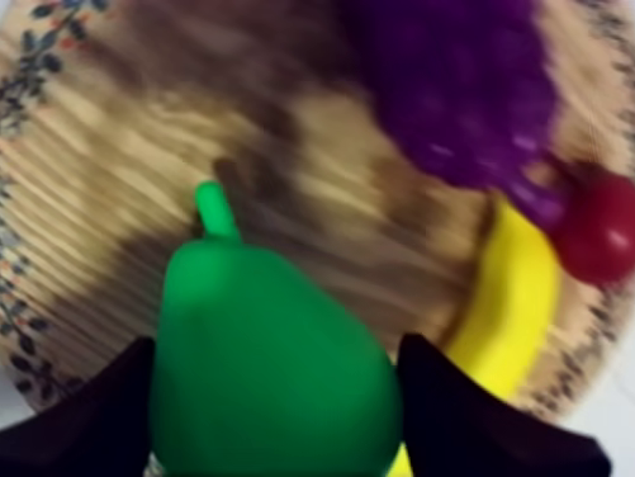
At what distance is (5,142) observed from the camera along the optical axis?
0.447 ft

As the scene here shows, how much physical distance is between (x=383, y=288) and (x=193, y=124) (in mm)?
92

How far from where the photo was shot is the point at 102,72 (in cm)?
14.2

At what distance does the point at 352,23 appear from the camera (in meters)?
0.15

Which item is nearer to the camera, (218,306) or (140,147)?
(218,306)

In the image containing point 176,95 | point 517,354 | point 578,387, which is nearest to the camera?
point 176,95

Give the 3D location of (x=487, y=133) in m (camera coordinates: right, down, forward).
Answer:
(0.048, -0.030, 0.132)

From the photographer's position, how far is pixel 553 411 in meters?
0.22

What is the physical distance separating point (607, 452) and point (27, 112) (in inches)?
13.96

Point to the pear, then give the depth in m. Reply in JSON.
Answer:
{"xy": [250, 331], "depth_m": 0.110}

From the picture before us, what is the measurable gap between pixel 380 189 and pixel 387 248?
2.2 centimetres

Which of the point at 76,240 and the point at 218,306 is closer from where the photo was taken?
the point at 218,306

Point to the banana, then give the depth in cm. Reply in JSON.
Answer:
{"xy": [510, 305], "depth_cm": 17.1}

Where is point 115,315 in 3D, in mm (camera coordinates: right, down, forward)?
(-71, 27, 162)

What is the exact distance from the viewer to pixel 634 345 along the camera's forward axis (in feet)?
0.76

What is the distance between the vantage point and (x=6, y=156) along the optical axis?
13.7 cm

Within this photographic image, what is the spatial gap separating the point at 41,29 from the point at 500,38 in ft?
0.46

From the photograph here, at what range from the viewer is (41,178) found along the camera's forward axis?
5.65 inches

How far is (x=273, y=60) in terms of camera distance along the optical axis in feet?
0.51
